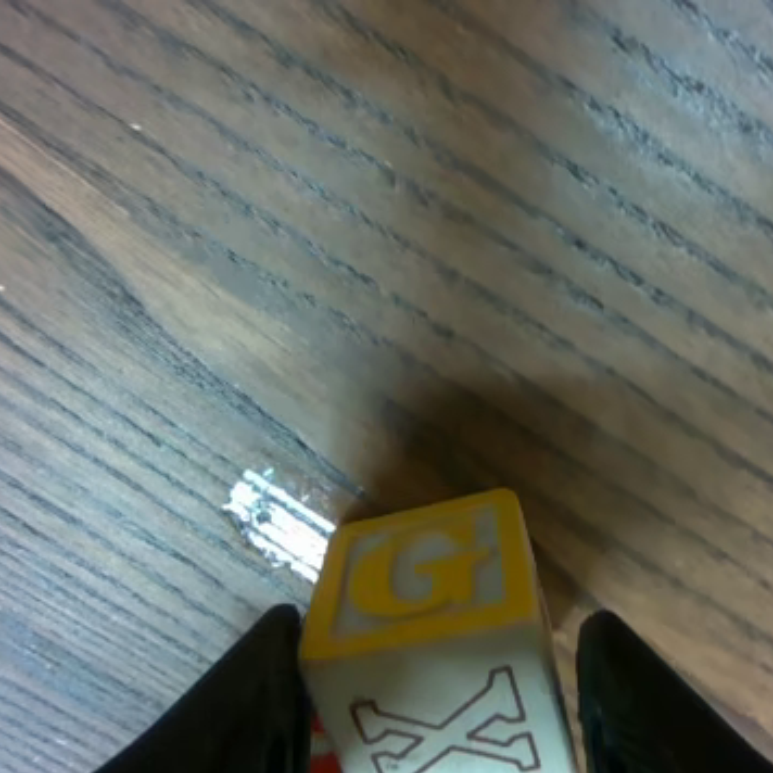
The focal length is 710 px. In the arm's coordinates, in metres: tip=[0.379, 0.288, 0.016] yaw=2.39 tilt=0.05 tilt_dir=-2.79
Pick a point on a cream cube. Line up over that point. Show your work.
Cream cube: at (431, 676)
Going straight down, the gripper lands at: (458, 646)
Offset right in the picture ≈ -0.003 m
Offset up in the picture ≈ 0.006 m (measured parallel to the ground, though from here the point appears below the landing spot)
Picture right, in the arm's axes = (cos(yaw), sin(yaw)) = (cos(2.39), sin(2.39)) = (-0.731, 0.683)
Picture up, in the arm's axes = (-sin(yaw), cos(yaw)) = (-0.683, -0.731)
Move = offset right × picture right + offset up × picture up = -0.003 × (-0.731, 0.683) + 0.006 × (-0.683, -0.731) = (-0.002, -0.006) m
Target = tip + move = (0.379, 0.288) + (-0.002, -0.006) = (0.377, 0.282) m
Distance to move = √((-0.002)² + (-0.006)²) = 0.006 m
Already lined up (within 0.02 m)? 0.006 < 0.02, so yes
